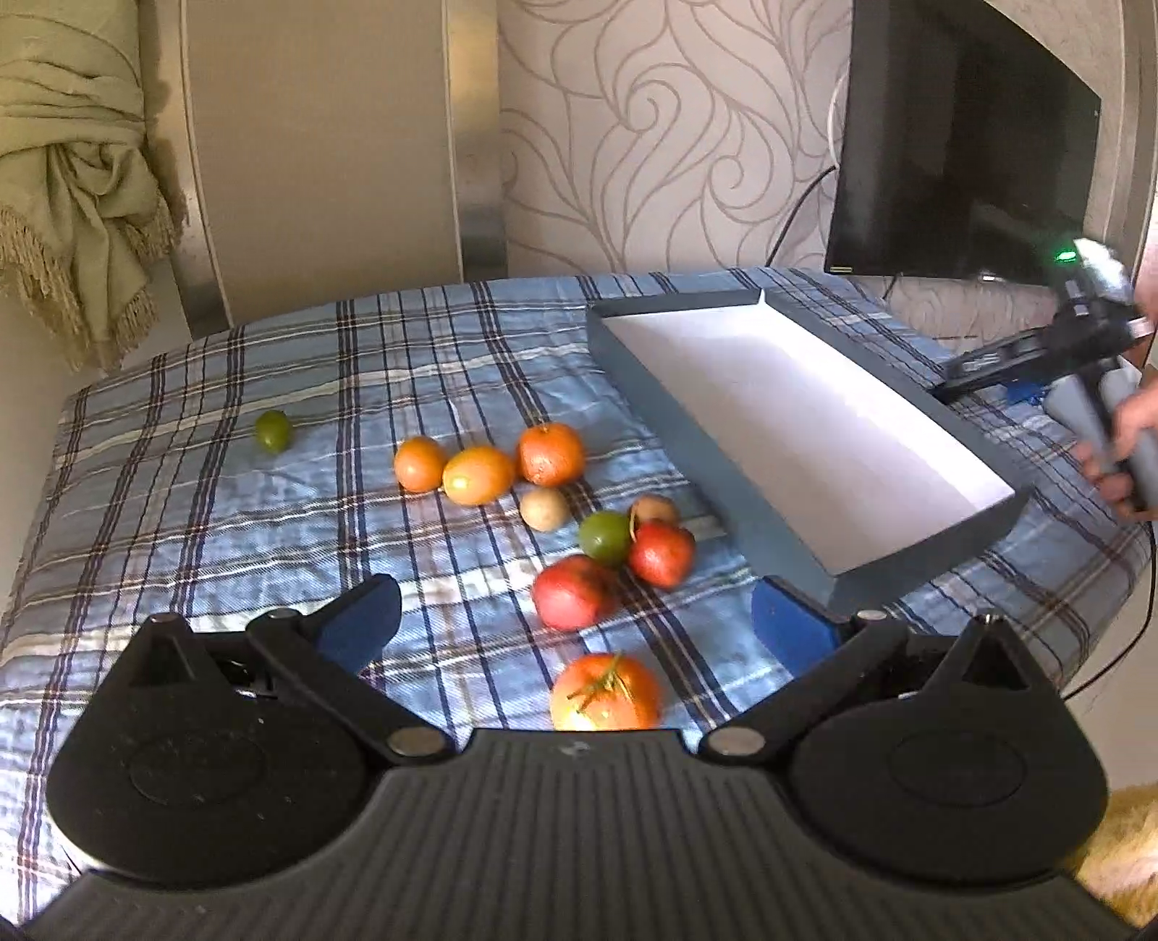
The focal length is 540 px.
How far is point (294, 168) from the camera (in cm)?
45.3
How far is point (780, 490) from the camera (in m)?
0.293
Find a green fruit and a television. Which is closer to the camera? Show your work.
Green fruit: at (605, 534), depth ≈ 24.9 cm
Television: at (970, 135), depth ≈ 59.1 cm
Compare the depths: 24.9 < 59.1
Answer: green fruit
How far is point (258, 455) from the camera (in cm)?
32.6
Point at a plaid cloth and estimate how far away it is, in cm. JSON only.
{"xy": [166, 507], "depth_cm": 28.1}
